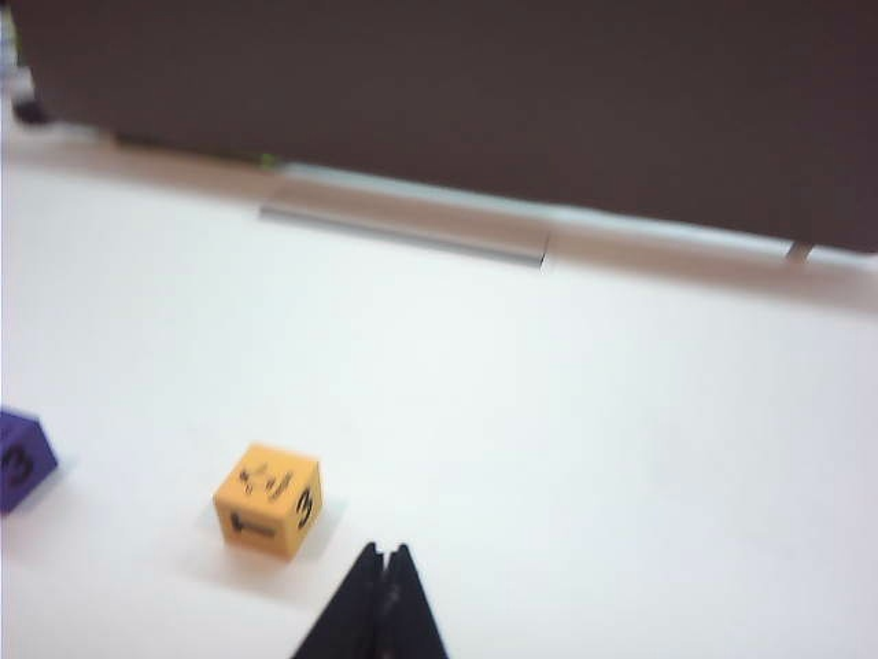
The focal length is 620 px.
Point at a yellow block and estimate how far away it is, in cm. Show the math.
Pixel: (269, 500)
Edges: (221, 485), (317, 513)
Span in the image = √((317 − 221)² + (513 − 485)²) = 100 px
Actual span ≈ 6.7 cm
Depth = focal length × actual span / span in the image = 620 × 6.7 / 100 = 41.5 cm
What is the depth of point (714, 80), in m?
0.69
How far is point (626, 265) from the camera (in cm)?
74.8
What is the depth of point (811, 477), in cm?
49.8
